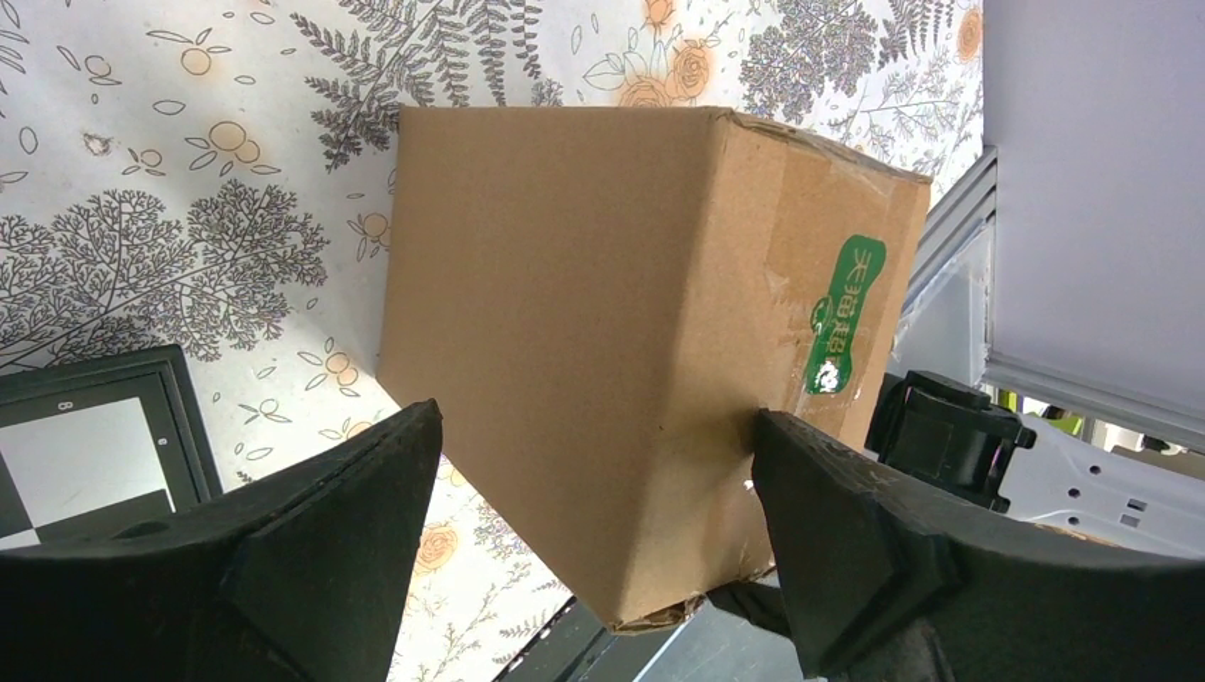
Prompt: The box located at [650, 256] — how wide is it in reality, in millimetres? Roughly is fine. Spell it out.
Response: One hundred fourteen millimetres.

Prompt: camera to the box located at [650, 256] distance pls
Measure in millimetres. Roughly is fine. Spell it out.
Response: One hundred twenty-four millimetres.

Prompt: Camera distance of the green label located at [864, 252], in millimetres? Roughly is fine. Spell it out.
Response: One hundred fifty-five millimetres.

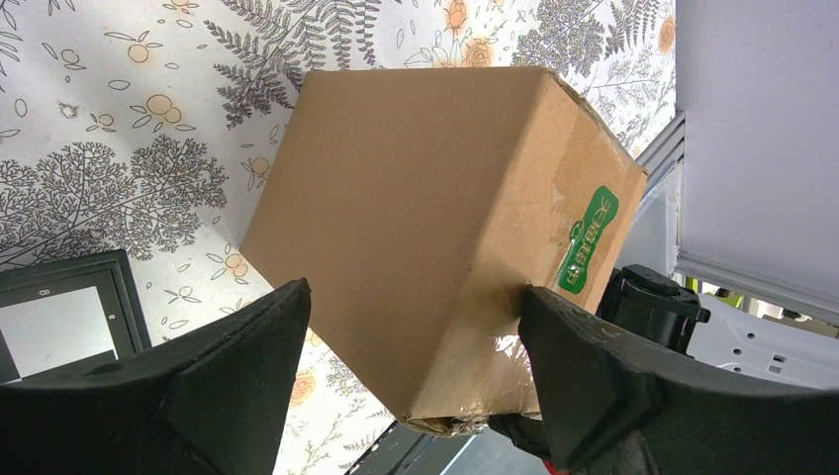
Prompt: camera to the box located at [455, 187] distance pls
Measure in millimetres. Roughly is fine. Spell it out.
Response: One hundred thirty-five millimetres.

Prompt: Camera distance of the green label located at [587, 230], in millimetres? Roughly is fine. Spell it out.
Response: One hundred sixty-one millimetres.

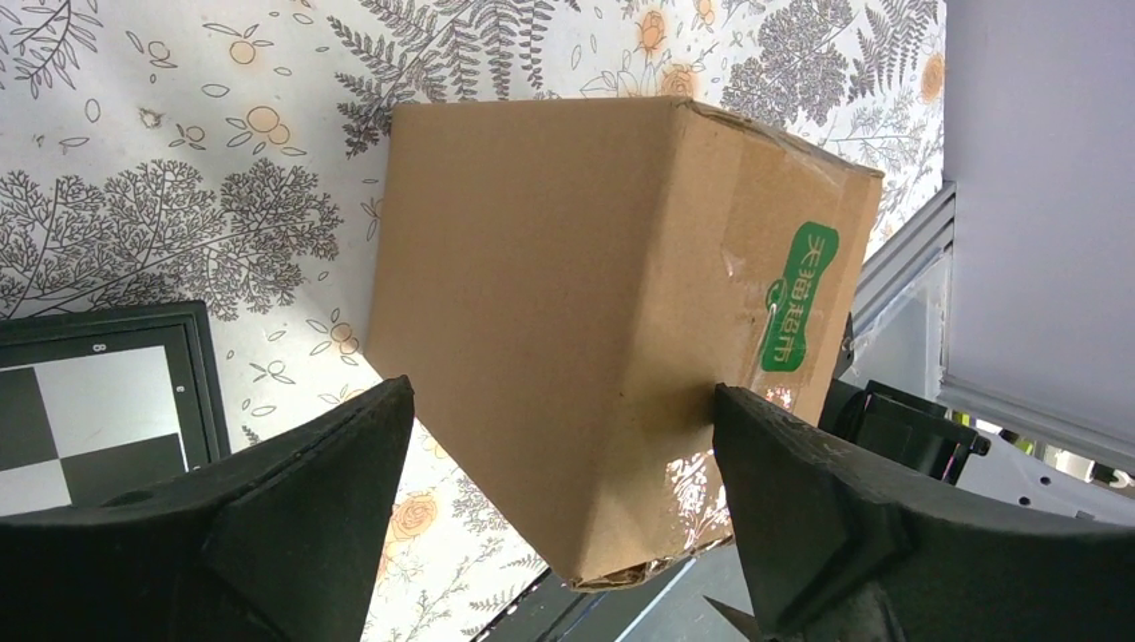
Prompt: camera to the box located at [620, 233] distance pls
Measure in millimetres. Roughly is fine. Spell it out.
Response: One hundred twenty-six millimetres.

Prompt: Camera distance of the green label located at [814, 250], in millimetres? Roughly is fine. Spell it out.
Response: One hundred fifty-seven millimetres.

